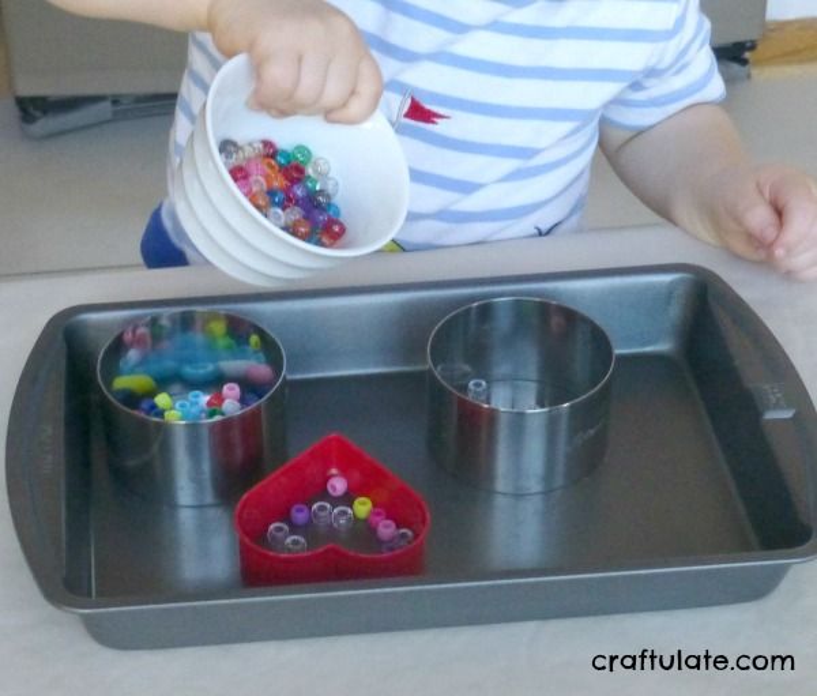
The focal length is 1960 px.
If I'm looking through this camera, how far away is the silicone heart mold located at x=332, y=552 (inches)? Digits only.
30.2
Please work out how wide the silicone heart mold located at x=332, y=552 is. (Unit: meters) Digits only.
0.078
